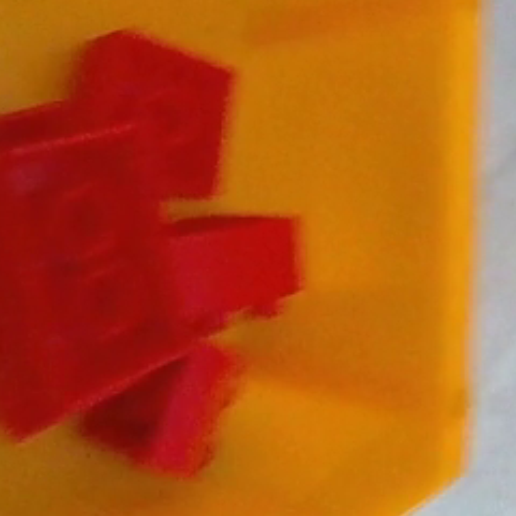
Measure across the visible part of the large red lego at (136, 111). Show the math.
Actual size ≈ 3.6 cm
Opposite edges: (70, 102), (224, 125)
Size in pixels = √((224 − 70)² + (125 − 102)²) = 156 px
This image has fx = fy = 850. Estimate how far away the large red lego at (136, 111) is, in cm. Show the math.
Depth = focal length × actual size ÷ size in pixels = 850 × 3.6 ÷ 156 = 19.6 cm
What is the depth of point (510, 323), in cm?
33.0
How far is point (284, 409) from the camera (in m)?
0.212
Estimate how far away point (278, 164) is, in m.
0.214
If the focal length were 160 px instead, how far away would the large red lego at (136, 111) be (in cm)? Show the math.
Depth = focal length × actual size ÷ size in pixels = 160 × 3.6 ÷ 156 = 3.7 cm
